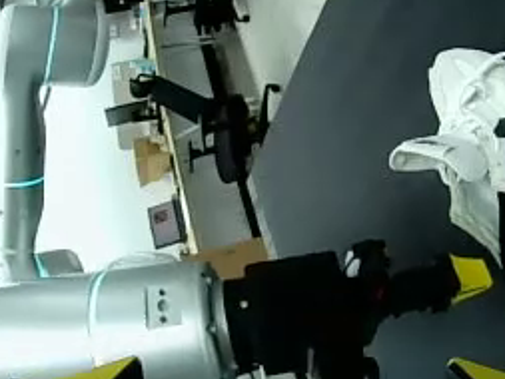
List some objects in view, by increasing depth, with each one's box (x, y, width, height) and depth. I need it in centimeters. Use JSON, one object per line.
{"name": "black office chair", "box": [130, 74, 151, 110], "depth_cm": 256.5}
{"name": "cardboard box", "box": [188, 239, 81, 40], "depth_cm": 261.6}
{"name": "cardboard box", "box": [134, 138, 38, 48], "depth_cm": 327.1}
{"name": "black monitor", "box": [104, 100, 52, 28], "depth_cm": 336.5}

